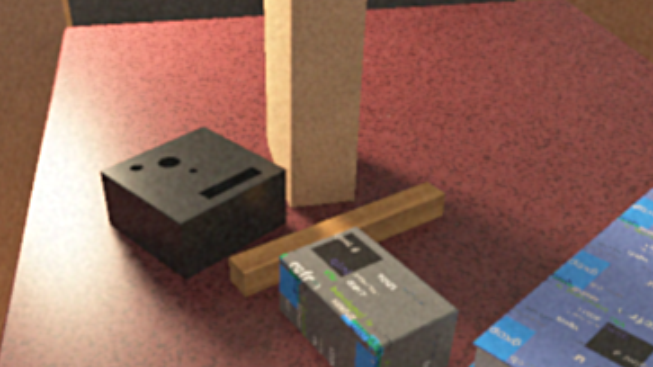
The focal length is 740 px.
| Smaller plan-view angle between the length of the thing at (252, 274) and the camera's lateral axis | 35 deg |
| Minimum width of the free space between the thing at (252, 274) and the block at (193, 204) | 0.017 metres |
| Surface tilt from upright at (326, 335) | 0 deg |
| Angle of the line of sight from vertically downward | 58 deg |
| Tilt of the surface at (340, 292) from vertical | 90 deg |
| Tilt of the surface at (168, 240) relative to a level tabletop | 90 deg |
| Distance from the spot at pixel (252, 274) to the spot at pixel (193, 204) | 0.050 metres |
